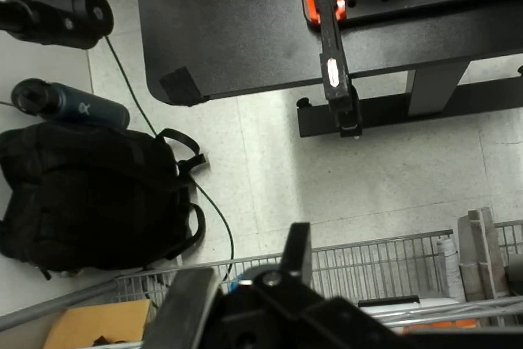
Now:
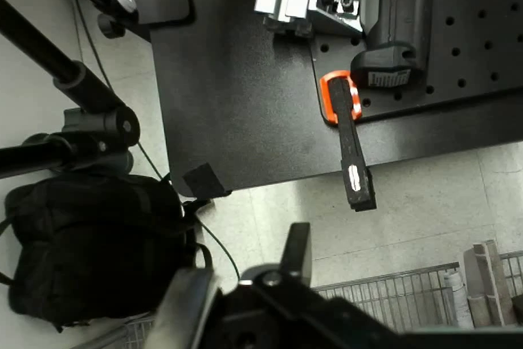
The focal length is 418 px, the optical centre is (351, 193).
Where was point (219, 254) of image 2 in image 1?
[212, 215]
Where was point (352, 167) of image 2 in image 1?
[331, 61]
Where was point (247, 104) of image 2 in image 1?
[228, 6]
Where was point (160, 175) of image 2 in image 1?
[155, 131]
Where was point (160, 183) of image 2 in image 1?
[155, 140]
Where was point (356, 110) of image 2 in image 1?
[340, 7]
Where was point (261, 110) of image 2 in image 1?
[242, 12]
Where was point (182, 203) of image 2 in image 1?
[177, 163]
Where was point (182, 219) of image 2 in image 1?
[176, 177]
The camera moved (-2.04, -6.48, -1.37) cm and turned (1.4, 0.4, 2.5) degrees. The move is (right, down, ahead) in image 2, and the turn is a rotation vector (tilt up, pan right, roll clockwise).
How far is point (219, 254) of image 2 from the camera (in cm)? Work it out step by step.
In image 1: (212, 215)
Lens distortion: small
Corrected for the turn = (212, 215) rotated by (-1.4, -0.4, -2.5) degrees = (210, 231)
Parallax in y = 231 - 254 = -23 px
Pixels from centre = 231 - 193 = 38 px
Depth = (focal length · move down - pixels from centre · move ahead) / parallax = (418 · (-6.48) - 38 · (-1.37)) / (-23) = (-2708.64 - (-52.06)) / (-23) = -2656.58 / (-23) = 115.5 cm
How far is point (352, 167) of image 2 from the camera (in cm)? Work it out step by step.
In image 1: (331, 61)
Lens distortion: small
Corrected for the turn = (331, 61) rotated by (-1.4, -0.4, -2.5) degrees = (323, 73)
Parallax in y = 73 - 167 = -94 px
Pixels from centre = 73 - 193 = -120 px
Depth = (focal length · move down - pixels from centre · move ahead) / parallax = (418 · (-6.48) - (-120) · (-1.37)) / (-94) = (-2708.64 - 164.4) / (-94) = -2873.04 / (-94) = 30.6 cm
